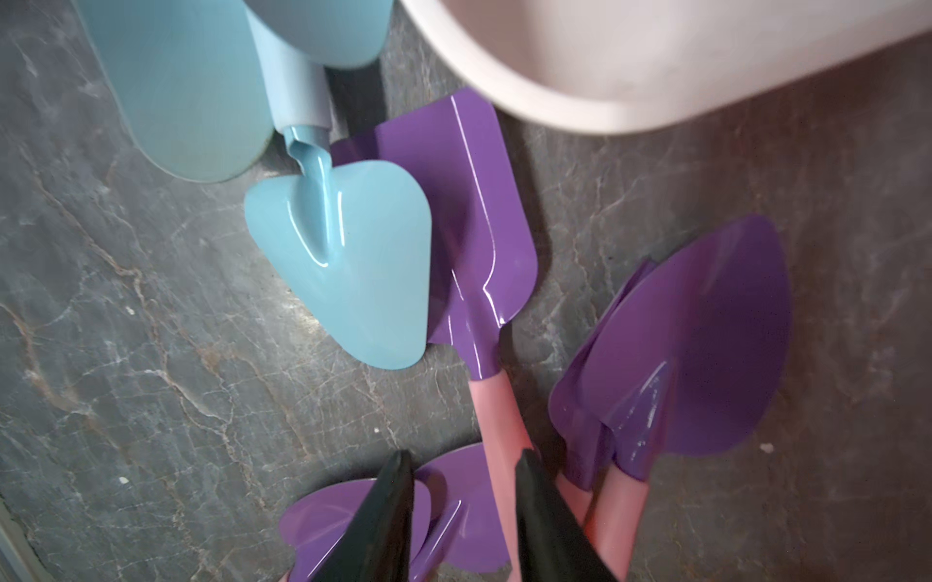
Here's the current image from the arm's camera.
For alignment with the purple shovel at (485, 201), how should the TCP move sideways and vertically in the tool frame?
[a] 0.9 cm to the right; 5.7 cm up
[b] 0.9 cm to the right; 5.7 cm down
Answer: [a] 0.9 cm to the right; 5.7 cm up
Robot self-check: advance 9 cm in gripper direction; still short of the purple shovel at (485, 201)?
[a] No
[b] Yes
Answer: [a] No
